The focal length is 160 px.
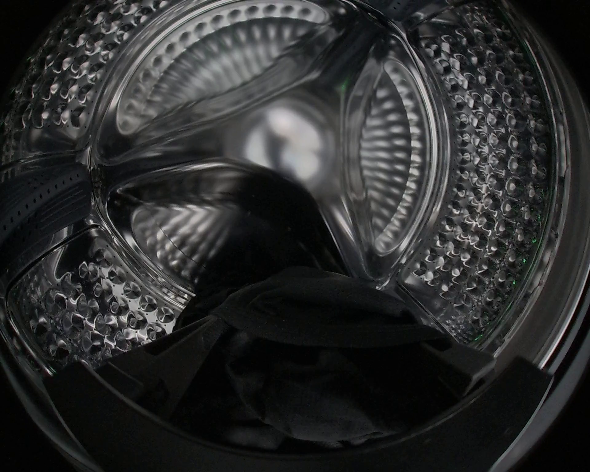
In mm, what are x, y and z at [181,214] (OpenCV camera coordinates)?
(-130, -23, 157)

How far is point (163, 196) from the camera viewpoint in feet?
0.464

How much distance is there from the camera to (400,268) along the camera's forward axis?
24.1 centimetres

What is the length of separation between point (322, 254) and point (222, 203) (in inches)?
5.03

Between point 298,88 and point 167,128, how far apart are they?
129 millimetres

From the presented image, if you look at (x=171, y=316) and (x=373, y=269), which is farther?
(x=373, y=269)

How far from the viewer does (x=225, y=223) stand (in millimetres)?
169

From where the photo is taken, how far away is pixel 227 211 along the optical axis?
0.162 metres

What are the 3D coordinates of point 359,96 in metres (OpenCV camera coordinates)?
(0.062, -0.133, 0.116)

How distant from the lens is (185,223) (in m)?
0.164

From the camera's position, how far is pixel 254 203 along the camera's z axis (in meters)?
0.157

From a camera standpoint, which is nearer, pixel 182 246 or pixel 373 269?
pixel 182 246

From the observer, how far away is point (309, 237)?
179 millimetres

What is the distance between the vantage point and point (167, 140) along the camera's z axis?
0.114m

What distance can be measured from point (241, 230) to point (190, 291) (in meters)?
0.125

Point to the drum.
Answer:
(480, 154)

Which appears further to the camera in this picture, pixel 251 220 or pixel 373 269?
pixel 373 269
